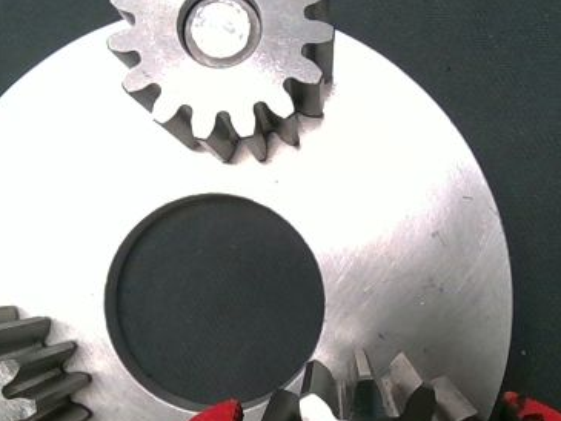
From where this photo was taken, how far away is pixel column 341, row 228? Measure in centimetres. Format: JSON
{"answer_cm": 13.6}

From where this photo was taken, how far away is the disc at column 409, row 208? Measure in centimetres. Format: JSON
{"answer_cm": 13.5}

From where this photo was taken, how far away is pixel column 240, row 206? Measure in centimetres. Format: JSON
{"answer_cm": 14.4}

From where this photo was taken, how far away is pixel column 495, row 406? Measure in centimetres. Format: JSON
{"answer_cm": 13.4}

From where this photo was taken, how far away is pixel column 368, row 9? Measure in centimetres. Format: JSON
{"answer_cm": 14.7}

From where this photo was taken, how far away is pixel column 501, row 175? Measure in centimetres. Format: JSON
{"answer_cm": 14.1}

